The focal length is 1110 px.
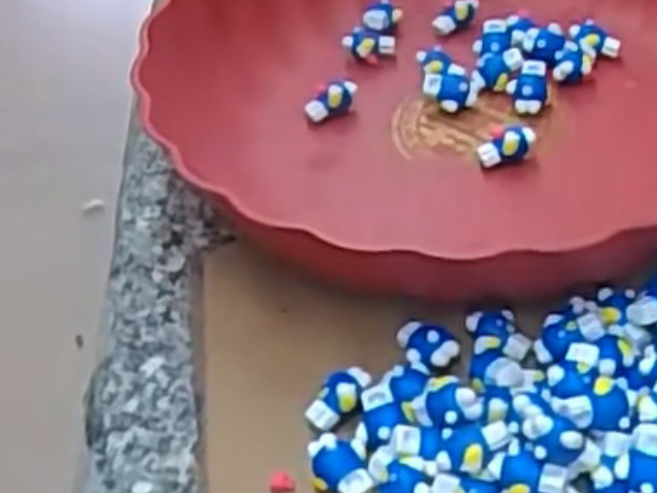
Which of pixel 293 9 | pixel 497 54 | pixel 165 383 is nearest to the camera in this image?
pixel 165 383

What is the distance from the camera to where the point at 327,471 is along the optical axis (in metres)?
0.325

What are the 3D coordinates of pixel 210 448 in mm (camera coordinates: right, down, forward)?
(-36, 62, 348)

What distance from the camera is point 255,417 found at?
0.350 meters

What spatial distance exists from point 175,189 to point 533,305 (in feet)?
0.509

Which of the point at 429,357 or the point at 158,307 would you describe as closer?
the point at 429,357

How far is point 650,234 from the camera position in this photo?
32.1 centimetres

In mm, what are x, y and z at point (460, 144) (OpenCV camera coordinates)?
(52, -40, 430)

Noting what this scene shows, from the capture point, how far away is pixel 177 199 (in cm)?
43.3

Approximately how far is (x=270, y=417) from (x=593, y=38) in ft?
0.693

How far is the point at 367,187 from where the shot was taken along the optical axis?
1.414ft

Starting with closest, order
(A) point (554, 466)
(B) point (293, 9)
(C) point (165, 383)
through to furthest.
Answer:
(A) point (554, 466)
(C) point (165, 383)
(B) point (293, 9)

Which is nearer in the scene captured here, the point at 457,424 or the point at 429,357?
the point at 457,424

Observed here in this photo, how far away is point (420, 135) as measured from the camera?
436 mm

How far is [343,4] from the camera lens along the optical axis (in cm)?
52.0

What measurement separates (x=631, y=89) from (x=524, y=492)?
20.9cm

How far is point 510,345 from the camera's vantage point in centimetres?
34.3

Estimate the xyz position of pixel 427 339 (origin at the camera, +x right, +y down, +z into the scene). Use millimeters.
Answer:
(31, 29, 349)

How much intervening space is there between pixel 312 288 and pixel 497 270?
80 mm

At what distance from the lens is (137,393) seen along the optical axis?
0.369 meters

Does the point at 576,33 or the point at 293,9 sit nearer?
the point at 576,33

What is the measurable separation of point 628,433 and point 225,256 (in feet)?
0.534

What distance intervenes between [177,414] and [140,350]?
1.26 inches
